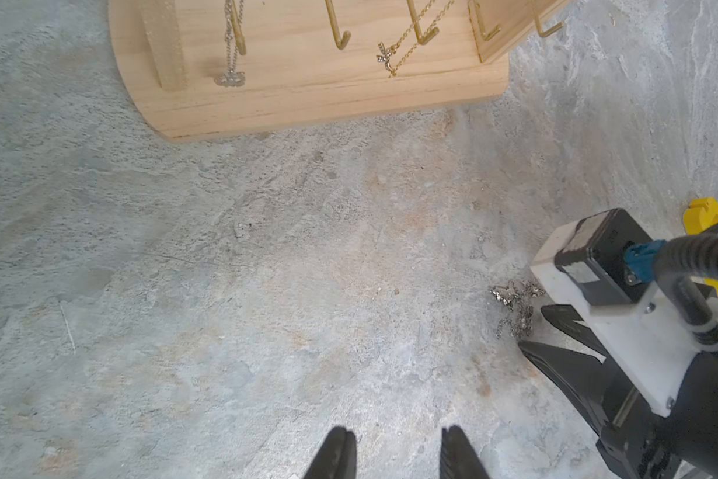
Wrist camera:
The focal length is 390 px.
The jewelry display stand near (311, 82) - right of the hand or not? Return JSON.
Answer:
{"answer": false}
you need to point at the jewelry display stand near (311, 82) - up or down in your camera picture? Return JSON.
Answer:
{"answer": "up"}
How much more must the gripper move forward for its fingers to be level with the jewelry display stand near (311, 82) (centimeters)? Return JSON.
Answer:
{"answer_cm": 17.8}
